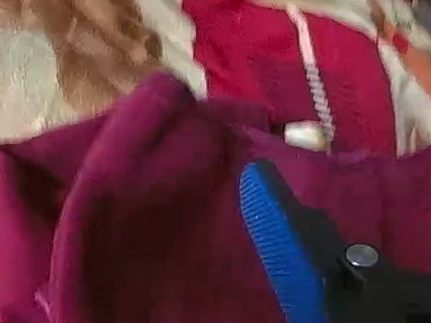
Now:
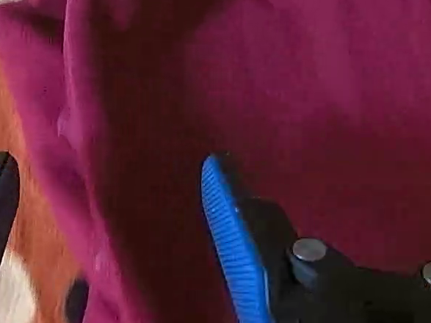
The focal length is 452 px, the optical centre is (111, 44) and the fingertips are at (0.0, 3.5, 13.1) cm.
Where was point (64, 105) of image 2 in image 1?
[43, 276]
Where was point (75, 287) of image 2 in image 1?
out of view
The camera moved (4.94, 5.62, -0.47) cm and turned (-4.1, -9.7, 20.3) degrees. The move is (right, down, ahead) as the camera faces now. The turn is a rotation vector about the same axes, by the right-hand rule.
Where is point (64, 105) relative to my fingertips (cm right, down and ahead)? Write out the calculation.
Same point in image 1: (43, 276)
Lens distortion: significant, but it mostly cancels in the depth
Corrected for the turn = (43, 276) rotated by (4.1, 9.7, -20.3) degrees = (196, 233)
Parallax in x = 196 - 64 = 132 px
Pixels from centre = 196 - 111 = 85 px
Depth = (focal length * move right - pixels from centre * move ahead) / parallax = (452 * 4.94 - 85 * (-0.47)) / 132 = (2232.88 - (-39.95)) / 132 = 2272.83 / 132 = 17.2 cm
Right of the camera = (x - centre x) * depth / focal length = (64 - 111) * 17.2 / 452 = -1.8 cm
Down from the camera = (y - centre y) * depth / focal length = (105 - 44) * 17.2 / 452 = 2.3 cm
Offset = (right, down, depth) - fingertips = (-1.8, 2.3, 17.2) - (0.0, 3.5, 13.1) = (-1.8, -1.2, 4.1) cm
Between the fingers? no
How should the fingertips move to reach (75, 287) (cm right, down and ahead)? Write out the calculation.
Same point in image 1: out of view, so can't triangulate
Depth ≈ 16.3 cm
Right of the camera ≈ -1.4 cm
Down from the camera ≈ 9.8 cm
Offset = (right, down, depth) - fingertips = (-1.4, 9.8, 16.3) - (0.0, 3.5, 13.1) = (-1.4, 6.3, 3.2) cm
Between the fingers? no
